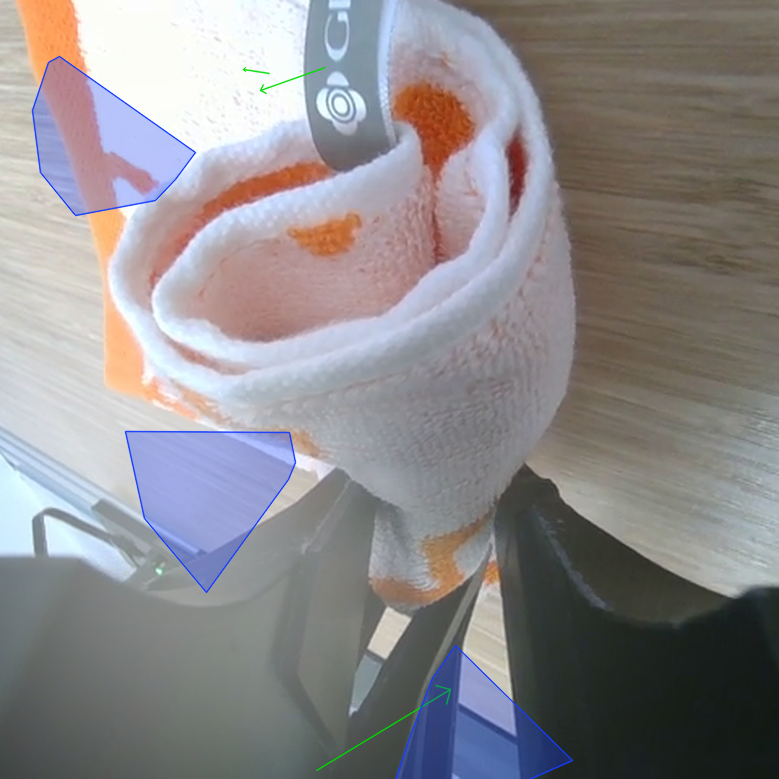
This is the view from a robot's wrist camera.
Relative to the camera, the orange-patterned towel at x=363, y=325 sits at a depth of 9 cm.
